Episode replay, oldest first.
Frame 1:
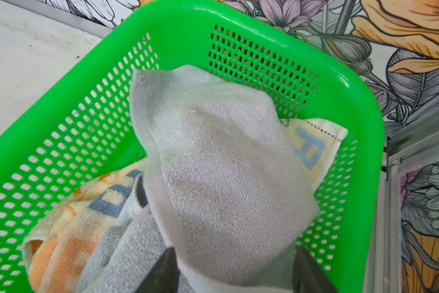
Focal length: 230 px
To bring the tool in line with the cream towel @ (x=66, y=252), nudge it left.
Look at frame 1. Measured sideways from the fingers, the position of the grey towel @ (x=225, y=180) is 0.5 cm to the left.
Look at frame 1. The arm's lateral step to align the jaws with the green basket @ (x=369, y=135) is 12.5 cm to the right.
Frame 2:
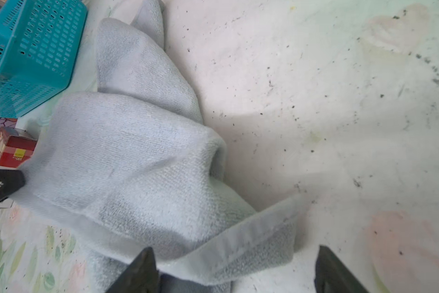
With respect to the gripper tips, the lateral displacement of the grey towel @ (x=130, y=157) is 9.7 cm to the left.
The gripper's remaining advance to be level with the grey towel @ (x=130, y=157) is 12.5 cm.
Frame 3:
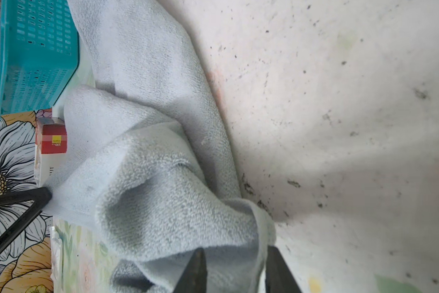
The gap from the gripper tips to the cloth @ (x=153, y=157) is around 7.0 cm.
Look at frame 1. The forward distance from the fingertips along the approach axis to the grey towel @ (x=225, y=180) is 7.3 cm.
